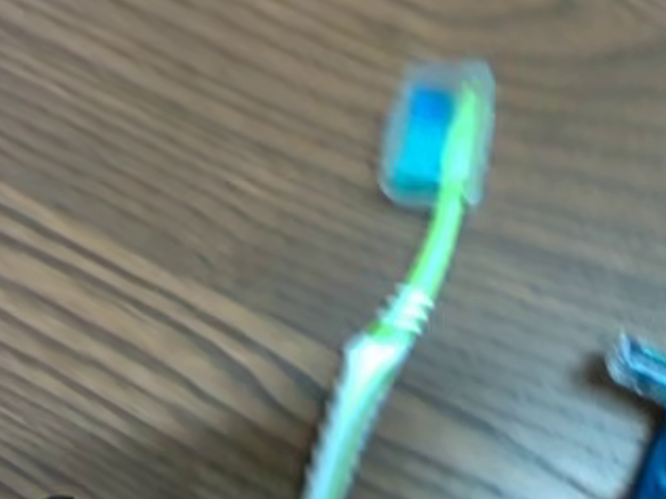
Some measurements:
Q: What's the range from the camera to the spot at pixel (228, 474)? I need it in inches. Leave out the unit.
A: 5.9
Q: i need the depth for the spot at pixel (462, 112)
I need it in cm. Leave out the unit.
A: 16.4
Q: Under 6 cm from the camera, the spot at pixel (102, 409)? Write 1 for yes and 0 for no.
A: 0
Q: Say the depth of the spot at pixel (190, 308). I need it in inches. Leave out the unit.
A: 6.5
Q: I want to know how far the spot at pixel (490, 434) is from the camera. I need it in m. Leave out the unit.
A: 0.146
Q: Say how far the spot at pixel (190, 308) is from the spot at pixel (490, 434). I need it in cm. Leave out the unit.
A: 7.5
